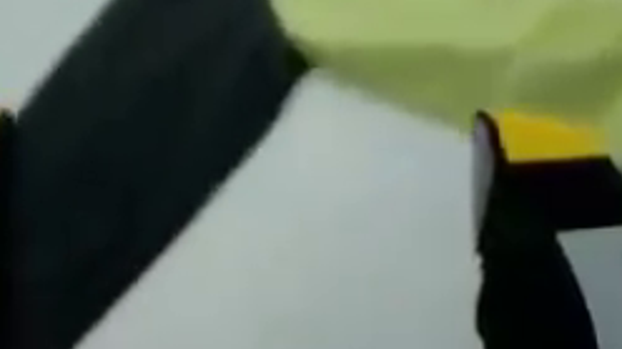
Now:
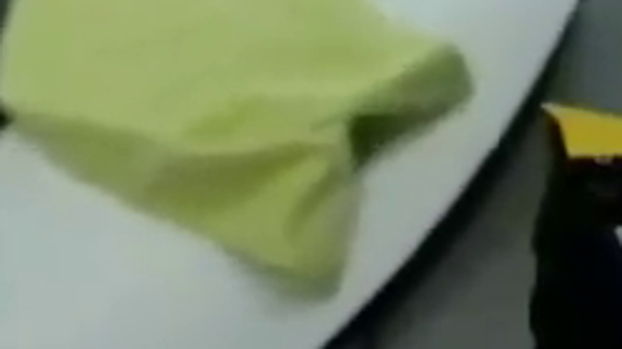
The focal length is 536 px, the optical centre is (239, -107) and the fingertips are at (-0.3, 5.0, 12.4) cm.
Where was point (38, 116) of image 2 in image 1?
[341, 38]
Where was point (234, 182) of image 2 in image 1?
[596, 87]
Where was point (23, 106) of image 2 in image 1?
[319, 29]
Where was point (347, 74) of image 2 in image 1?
out of view
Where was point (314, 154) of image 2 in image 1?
out of view
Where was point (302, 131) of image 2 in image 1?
out of view
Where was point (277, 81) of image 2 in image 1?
out of view
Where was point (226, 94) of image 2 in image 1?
out of view
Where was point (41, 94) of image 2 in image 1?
[333, 13]
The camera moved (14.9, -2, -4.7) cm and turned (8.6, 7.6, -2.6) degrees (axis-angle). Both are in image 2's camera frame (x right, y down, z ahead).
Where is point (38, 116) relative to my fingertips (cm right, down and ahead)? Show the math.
Match in image 1: (341, 38)
Lens distortion: too large to triangulate
Depth ≈ 30.2 cm
Right of the camera ≈ -12.7 cm
Down from the camera ≈ 14.2 cm
Offset = (right, down, depth) - fingertips = (-12.7, 14.2, 30.2) - (-0.3, 5.0, 12.4) = (-12.4, 9.2, 17.8) cm
If I closed now, would that point be between the fingertips? no
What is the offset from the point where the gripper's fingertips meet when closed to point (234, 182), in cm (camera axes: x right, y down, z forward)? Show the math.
Match in image 1: (596, 87)
Lens distortion: too large to triangulate
Depth ≈ 26.2 cm
Right of the camera ≈ -0.3 cm
Down from the camera ≈ 15.7 cm
Offset = (right, down, depth) - fingertips = (-0.3, 15.7, 26.2) - (-0.3, 5.0, 12.4) = (0.0, 10.7, 13.8) cm
If I closed now, would that point be between the fingertips? no
